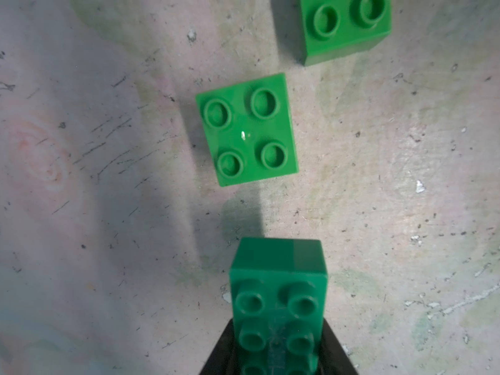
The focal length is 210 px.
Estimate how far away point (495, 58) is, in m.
0.09
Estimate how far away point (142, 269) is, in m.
0.14
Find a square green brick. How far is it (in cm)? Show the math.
Pixel: (245, 111)
Edges: (207, 142), (291, 122)
Size in pixels = sqrt((291 - 207)**2 + (142 - 122)**2) = 86 px
Physical size ~ 3.0 cm
Distance = focal length * physical size / size in pixels = 210 * 3.0 / 86 = 7.3 cm
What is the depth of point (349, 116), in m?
0.10
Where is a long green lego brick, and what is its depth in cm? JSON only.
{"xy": [278, 272], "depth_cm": 6.8}
